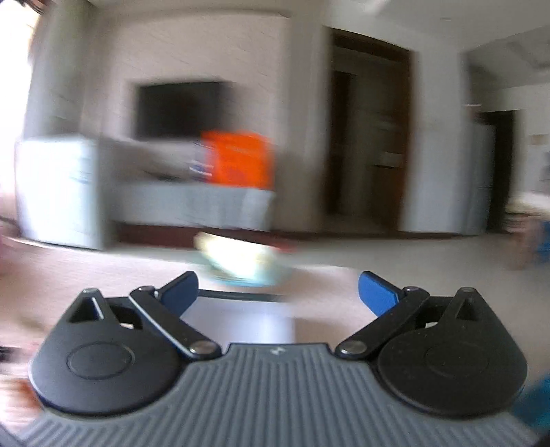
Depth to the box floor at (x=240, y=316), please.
about 426 mm
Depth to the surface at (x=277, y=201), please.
about 2296 mm
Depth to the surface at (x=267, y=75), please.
about 2070 mm
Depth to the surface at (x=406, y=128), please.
about 2372 mm
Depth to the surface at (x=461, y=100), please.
about 2246 mm
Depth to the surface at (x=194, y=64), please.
about 1970 mm
